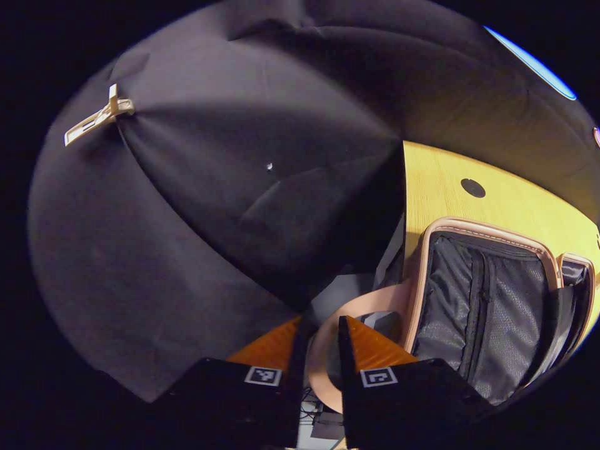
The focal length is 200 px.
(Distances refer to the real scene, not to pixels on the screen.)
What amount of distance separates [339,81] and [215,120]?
202mm

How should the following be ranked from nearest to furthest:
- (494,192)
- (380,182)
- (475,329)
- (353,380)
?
(353,380)
(475,329)
(494,192)
(380,182)

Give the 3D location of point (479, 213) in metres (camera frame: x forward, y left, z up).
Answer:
(0.239, -0.295, 0.025)

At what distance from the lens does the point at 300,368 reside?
0.073 meters

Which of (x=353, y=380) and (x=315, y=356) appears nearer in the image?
(x=353, y=380)

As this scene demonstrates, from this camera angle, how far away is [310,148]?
33.8cm

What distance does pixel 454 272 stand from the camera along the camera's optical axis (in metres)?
0.137

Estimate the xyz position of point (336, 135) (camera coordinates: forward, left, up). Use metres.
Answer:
(0.332, -0.061, 0.186)

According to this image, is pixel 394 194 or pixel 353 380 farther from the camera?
pixel 394 194

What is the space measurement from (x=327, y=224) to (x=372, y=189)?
0.498 ft

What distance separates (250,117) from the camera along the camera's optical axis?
9.73 inches

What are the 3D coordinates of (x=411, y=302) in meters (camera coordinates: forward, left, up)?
(0.129, -0.085, -0.069)

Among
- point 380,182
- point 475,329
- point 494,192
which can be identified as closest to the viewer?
point 475,329

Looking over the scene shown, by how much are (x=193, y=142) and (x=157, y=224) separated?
0.132 meters

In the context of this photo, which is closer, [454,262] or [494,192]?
[454,262]

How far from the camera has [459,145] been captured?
0.291 meters

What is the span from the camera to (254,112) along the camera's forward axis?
0.800ft

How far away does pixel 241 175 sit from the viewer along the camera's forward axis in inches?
12.00

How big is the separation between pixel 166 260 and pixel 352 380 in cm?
28.3

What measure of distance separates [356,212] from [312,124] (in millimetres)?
297

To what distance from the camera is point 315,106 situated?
273 millimetres

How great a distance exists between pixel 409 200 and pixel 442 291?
18.7cm

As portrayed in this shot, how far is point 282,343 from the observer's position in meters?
0.096
